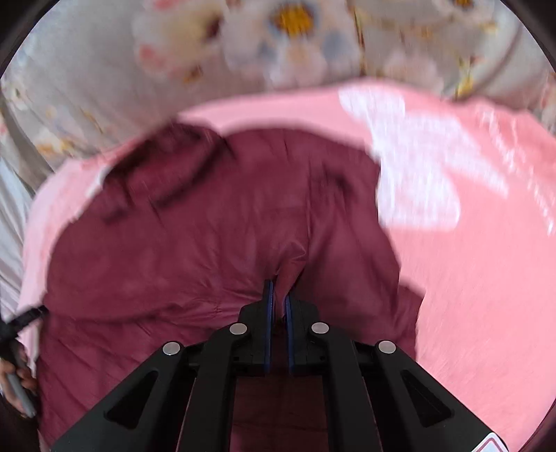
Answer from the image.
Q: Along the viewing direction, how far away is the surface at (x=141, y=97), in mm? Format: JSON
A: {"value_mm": 293}
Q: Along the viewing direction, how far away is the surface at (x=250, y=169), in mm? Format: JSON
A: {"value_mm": 191}
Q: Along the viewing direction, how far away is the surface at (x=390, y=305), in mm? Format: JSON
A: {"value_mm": 101}
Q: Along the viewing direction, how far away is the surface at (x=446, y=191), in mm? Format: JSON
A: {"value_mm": 159}
